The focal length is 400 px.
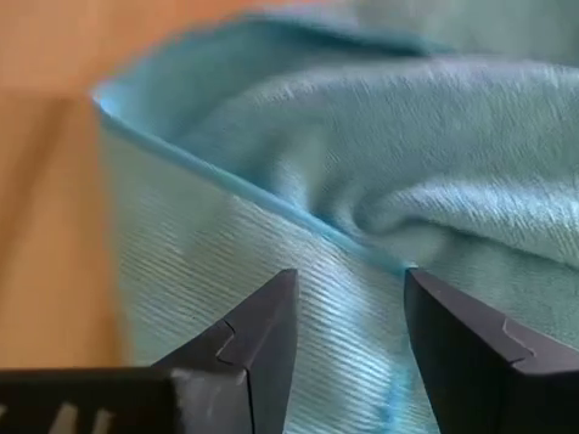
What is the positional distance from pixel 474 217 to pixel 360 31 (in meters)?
0.094

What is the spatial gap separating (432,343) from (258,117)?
10.9cm

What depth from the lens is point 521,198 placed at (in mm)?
138

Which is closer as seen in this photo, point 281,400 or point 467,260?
point 281,400

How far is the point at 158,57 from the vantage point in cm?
17.7

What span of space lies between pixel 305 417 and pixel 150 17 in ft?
0.634

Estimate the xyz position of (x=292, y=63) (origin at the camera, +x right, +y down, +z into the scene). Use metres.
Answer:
(0.002, -0.067, 0.174)

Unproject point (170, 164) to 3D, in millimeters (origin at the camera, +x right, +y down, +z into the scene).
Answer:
(-45, -20, 155)

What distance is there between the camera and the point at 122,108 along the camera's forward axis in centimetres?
17.0

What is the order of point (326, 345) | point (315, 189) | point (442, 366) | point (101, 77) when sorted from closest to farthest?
point (442, 366) → point (326, 345) → point (315, 189) → point (101, 77)

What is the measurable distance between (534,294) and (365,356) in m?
0.066

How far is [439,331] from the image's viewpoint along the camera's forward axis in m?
0.080

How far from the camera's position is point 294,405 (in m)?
0.124

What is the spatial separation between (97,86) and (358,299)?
0.149 m

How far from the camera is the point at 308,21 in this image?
169mm

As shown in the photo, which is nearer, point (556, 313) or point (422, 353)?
point (422, 353)

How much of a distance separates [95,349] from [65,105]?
0.109m

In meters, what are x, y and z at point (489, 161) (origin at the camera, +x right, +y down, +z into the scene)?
(0.076, -0.021, 0.144)

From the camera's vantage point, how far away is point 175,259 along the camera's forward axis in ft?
0.473

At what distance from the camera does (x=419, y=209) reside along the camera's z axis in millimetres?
141

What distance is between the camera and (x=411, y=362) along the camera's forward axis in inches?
5.04

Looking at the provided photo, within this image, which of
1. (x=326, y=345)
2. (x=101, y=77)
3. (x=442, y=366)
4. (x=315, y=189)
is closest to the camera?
(x=442, y=366)

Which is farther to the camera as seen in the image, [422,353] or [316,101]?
[316,101]
